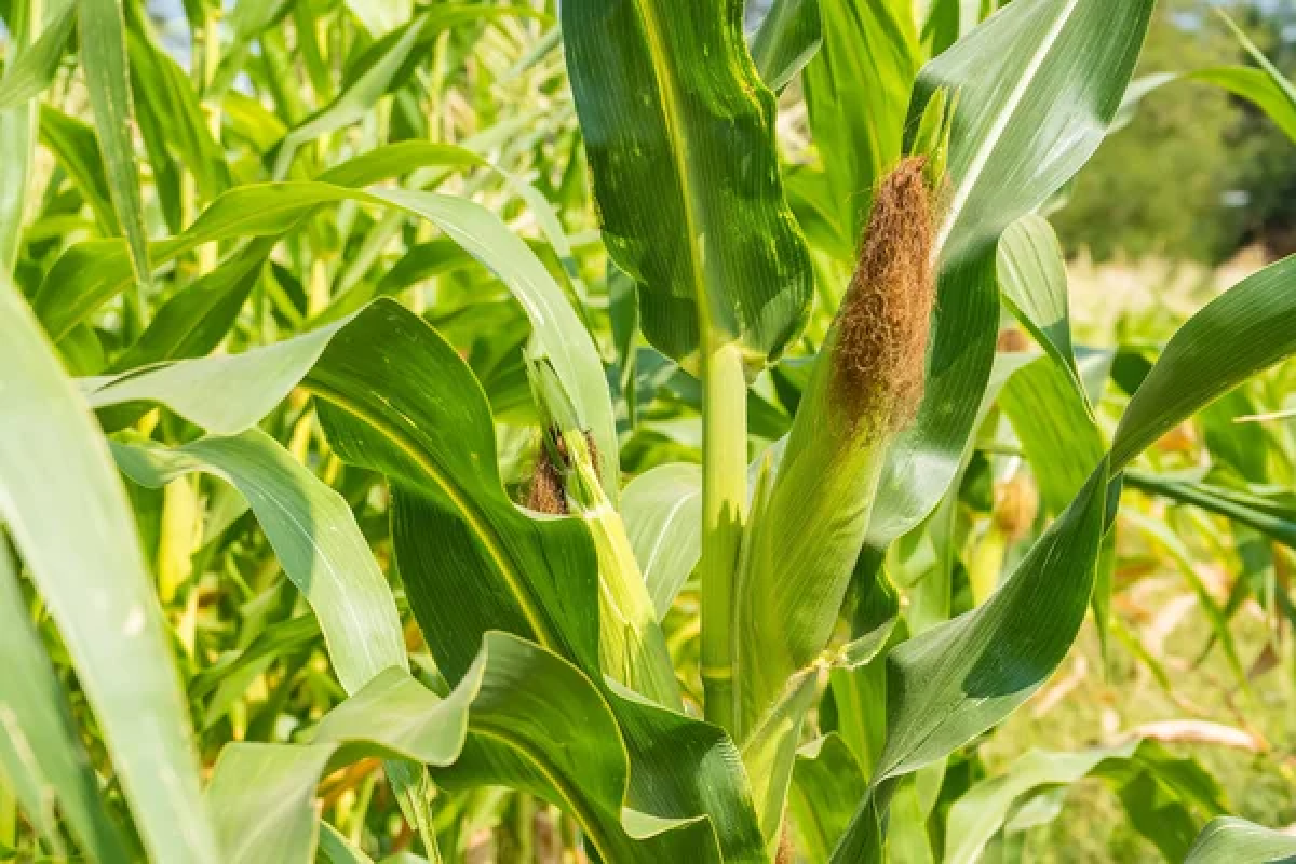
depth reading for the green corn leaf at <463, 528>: 38.5 inches
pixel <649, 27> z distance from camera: 37.1 inches
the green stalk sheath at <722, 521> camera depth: 38.4 inches
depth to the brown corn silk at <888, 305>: 35.5 inches
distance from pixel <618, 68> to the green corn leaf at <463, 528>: 8.6 inches
